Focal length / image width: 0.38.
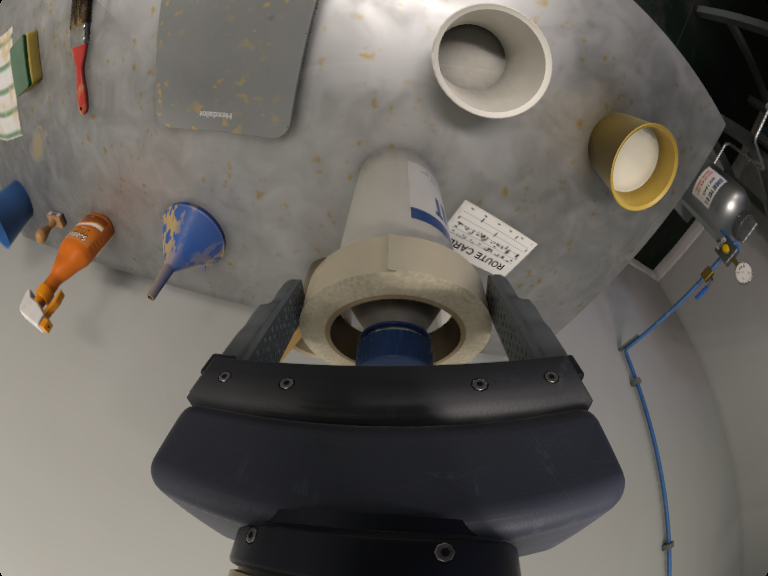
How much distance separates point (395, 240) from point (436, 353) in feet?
0.292

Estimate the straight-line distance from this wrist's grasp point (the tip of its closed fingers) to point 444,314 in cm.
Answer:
25.7

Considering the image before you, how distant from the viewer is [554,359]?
0.072 meters

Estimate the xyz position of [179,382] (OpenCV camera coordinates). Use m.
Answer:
(-0.315, 0.146, 0.350)

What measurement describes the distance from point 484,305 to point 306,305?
90mm

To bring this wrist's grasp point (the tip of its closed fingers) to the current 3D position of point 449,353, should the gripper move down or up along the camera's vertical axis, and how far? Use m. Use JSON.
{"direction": "down", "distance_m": 0.039}

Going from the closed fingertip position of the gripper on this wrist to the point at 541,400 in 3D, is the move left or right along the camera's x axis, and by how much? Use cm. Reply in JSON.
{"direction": "right", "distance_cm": 3.3}

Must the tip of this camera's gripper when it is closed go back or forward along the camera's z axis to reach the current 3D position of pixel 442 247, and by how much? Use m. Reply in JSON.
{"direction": "back", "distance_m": 0.022}

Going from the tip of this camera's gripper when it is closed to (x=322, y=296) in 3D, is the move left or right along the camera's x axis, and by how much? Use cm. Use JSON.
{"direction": "left", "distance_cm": 3.6}

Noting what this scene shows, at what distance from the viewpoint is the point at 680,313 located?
47.58 inches

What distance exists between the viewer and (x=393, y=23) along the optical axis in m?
0.176

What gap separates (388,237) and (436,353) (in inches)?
3.57

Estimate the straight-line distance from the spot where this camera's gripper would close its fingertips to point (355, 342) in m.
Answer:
0.054

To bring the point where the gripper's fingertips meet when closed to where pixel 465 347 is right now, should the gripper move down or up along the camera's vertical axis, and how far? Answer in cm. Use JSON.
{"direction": "down", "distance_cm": 3.4}

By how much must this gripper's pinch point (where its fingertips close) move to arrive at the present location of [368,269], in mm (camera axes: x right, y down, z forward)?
(-13, -11, -37)

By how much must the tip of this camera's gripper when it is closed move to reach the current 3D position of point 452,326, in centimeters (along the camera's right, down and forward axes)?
(3.8, 2.3, 1.8)

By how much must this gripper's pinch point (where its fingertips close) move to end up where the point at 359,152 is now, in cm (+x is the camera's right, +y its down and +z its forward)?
(-3.1, -14.3, 11.2)

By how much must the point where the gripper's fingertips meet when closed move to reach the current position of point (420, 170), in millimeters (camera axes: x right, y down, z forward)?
(26, -105, 72)

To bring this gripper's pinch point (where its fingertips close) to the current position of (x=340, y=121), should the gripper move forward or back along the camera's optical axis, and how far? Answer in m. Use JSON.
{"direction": "forward", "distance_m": 0.087}

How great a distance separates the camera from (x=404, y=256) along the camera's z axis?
0.130m
